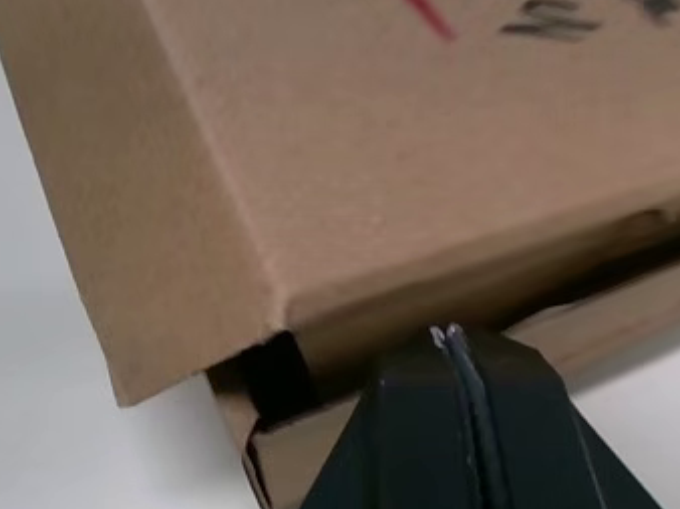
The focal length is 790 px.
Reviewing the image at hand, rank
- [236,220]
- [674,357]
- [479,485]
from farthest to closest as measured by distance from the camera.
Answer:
[674,357] > [236,220] > [479,485]

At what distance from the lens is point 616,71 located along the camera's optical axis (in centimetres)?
11.7

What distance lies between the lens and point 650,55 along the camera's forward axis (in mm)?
122

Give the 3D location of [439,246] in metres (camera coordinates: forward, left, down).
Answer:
(0.088, -0.011, -0.001)

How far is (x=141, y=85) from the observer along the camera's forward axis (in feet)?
0.334

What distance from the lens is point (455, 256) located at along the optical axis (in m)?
0.089

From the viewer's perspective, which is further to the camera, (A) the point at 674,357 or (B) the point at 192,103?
(A) the point at 674,357

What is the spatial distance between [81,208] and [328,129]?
39 millimetres

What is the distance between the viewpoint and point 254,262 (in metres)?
0.084

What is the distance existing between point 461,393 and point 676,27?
0.288 ft

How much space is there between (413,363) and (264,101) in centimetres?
3.7

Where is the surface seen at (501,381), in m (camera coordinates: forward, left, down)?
(0.075, -0.015, 0.012)

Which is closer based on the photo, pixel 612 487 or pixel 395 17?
pixel 612 487

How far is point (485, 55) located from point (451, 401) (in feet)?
0.189

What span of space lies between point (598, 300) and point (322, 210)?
0.054 metres

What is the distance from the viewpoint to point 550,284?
10.8cm

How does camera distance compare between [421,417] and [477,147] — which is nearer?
[421,417]

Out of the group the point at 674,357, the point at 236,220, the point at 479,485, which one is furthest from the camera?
the point at 674,357

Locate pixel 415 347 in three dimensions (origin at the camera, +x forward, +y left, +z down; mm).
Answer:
(89, -8, 11)

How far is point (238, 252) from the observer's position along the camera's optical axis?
0.086m

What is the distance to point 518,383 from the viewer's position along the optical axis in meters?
0.074

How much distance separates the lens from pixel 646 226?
4.20 inches
